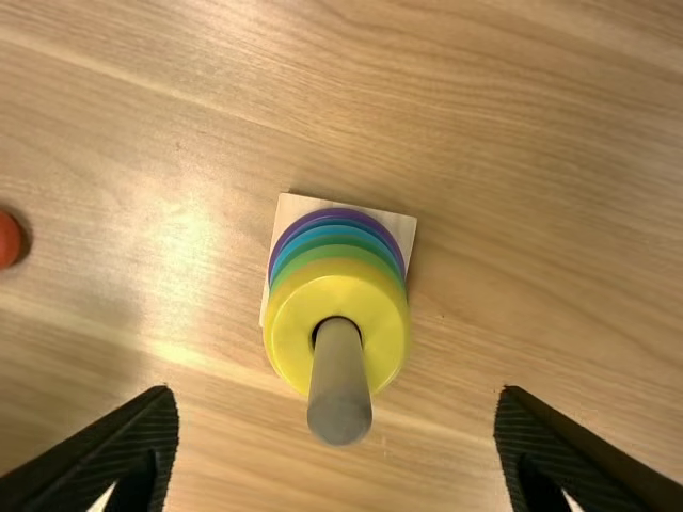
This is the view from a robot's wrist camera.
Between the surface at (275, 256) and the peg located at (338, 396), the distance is 14.0 centimeters.
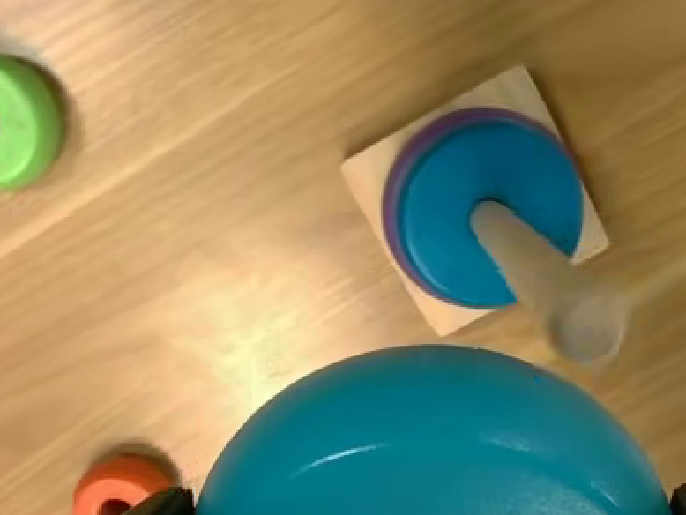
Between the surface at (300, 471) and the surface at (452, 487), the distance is 1.6 centimeters.
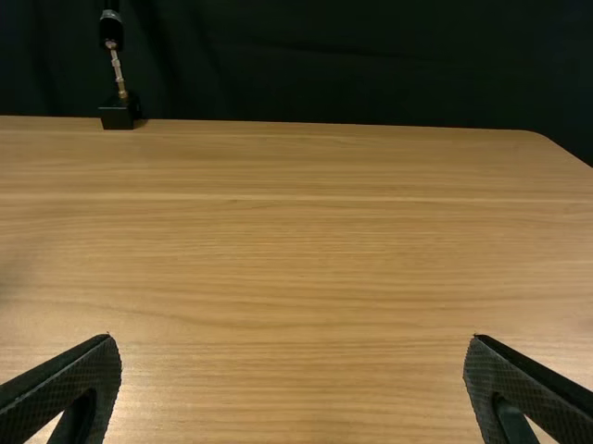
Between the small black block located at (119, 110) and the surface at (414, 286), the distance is 48.5 centimeters.
